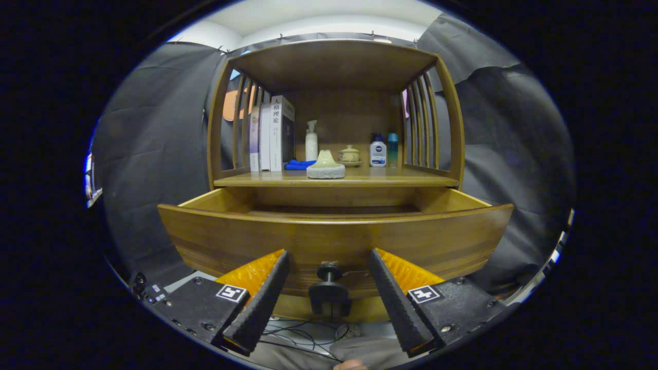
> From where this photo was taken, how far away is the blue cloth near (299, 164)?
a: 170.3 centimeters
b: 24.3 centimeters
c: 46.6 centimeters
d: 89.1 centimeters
c
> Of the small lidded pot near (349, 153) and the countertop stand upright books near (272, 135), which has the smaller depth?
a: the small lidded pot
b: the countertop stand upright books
b
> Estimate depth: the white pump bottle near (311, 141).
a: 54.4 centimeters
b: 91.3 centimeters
a
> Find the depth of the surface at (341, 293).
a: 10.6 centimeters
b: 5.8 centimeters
a
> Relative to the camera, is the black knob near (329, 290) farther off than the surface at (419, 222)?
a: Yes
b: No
b
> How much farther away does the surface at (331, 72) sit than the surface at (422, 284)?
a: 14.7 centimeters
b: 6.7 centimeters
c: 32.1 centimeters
c
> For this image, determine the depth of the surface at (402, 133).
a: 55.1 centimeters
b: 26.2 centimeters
a
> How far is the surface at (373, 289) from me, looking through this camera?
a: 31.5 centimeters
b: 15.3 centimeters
b
